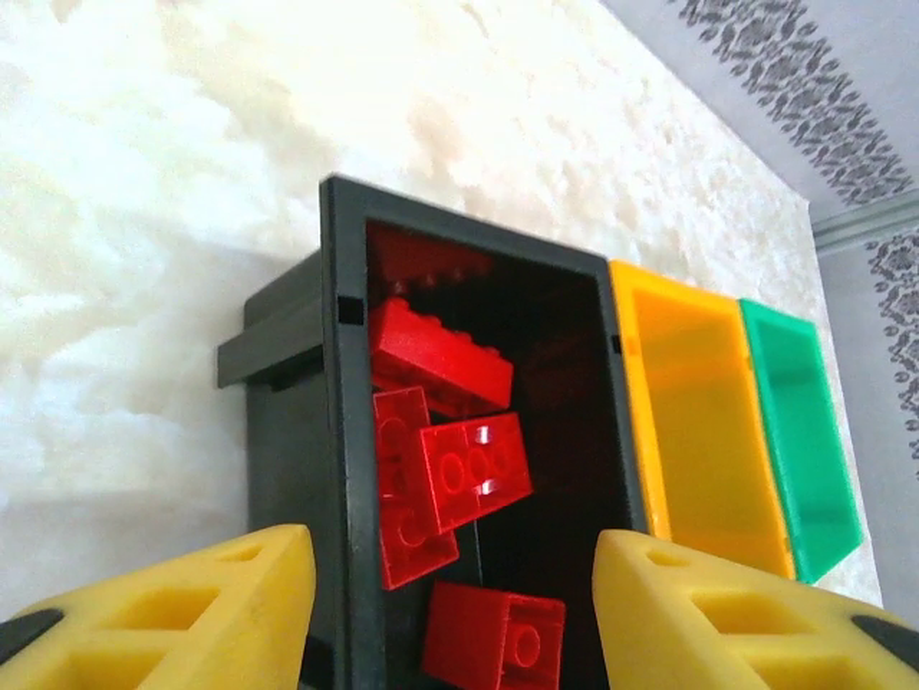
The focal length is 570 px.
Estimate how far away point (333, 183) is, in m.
0.136
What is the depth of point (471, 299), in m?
0.206
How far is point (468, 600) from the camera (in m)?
0.198
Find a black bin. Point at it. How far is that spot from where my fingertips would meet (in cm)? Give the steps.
Where the fingertips would meet: at (454, 556), depth ≈ 9.4 cm
Black bin: at (532, 298), depth ≈ 21.4 cm
Forward = object depth − fingertip depth = 21.4 − 9.4 = 12.0 cm
Right of the fingertips ≈ 3.0 cm
Down from the fingertips ≈ -5.4 cm
Distance = √(forward² + right² + down²) = √(12.0² + 3.0² + (-5.4)²) = 13.5 cm
